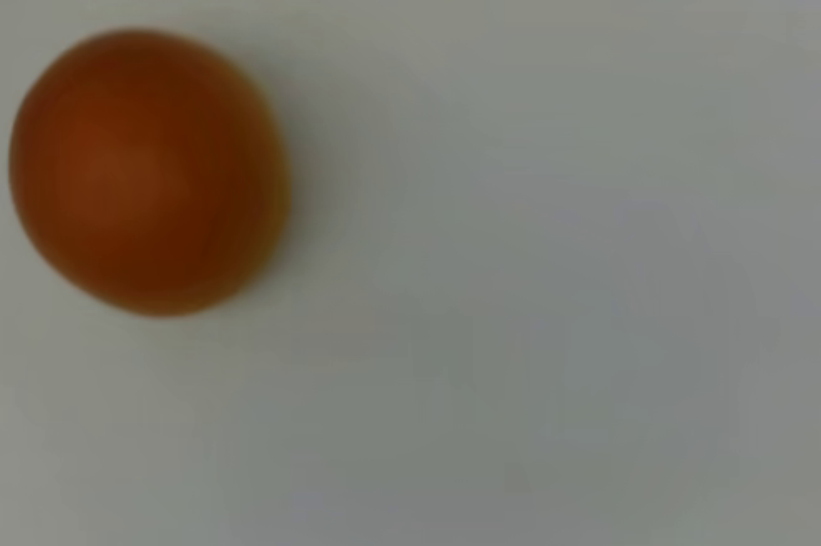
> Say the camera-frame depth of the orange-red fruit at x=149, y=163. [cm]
22.6 cm
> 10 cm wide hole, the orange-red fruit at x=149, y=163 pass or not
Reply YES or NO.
YES
